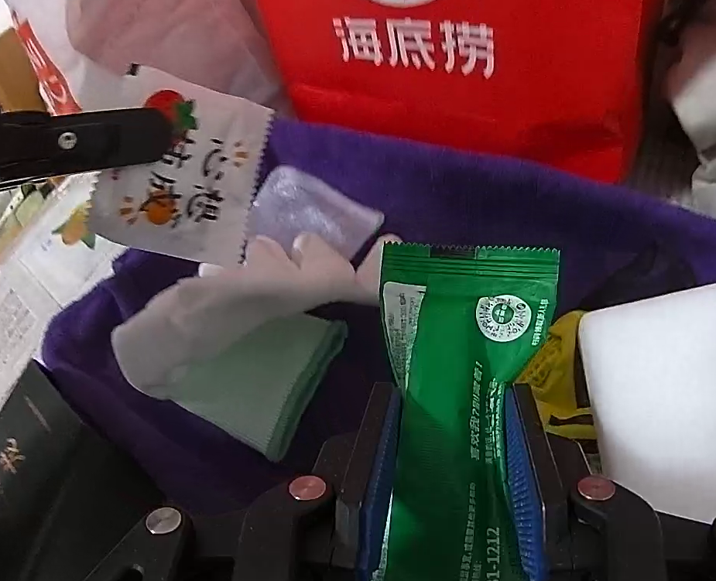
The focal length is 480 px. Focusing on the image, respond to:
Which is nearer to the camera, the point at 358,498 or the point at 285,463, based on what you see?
the point at 358,498

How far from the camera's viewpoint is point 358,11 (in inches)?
8.69

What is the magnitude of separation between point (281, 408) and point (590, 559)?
15.6 cm

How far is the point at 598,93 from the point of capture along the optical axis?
18.2 cm

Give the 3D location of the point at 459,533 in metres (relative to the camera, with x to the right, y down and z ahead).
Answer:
(0.022, 0.058, 0.100)

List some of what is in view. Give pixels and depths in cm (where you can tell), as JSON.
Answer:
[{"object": "white sponge block", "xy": [682, 400], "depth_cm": 10.1}, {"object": "clear plastic pouch", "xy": [313, 213]}, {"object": "dark booklet", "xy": [24, 468]}, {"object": "pale green folded cloth", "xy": [263, 384], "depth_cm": 20.6}, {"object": "green packet", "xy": [468, 422], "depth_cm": 11.4}, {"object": "thin white packet", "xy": [186, 182], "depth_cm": 15.8}]

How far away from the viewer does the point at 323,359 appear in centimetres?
21.4

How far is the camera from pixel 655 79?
0.679 feet

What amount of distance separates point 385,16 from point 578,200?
136 mm

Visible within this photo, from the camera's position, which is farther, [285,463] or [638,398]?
[285,463]

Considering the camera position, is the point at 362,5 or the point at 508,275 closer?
the point at 508,275

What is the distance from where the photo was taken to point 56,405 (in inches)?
6.78

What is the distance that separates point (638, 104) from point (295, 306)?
194 mm

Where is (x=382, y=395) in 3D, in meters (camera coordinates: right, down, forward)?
(0.006, 0.025, 0.113)

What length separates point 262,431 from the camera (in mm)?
196

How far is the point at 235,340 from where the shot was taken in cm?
20.1

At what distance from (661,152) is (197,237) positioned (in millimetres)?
280

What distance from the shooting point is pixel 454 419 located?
11.5cm
